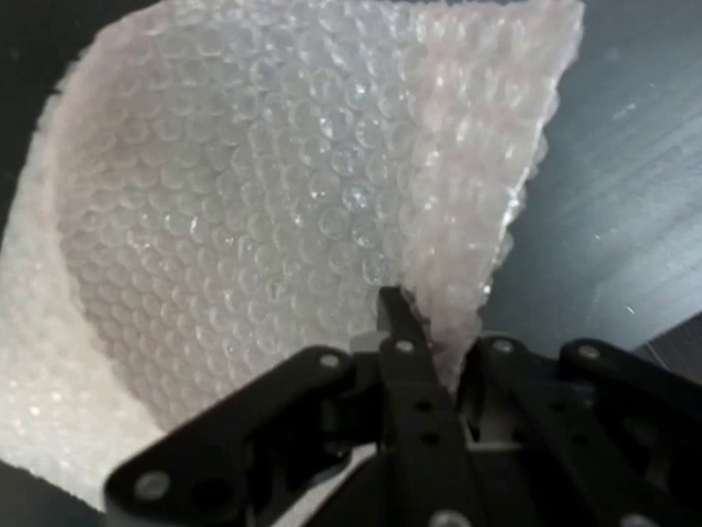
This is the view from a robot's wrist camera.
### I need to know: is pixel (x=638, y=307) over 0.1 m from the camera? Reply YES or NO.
YES

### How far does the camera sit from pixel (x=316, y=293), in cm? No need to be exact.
18 cm

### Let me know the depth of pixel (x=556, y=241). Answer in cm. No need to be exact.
26 cm

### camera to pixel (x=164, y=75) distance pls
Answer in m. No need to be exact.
0.17 m

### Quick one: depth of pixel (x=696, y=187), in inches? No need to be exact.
10 in

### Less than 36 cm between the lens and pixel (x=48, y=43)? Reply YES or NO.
YES

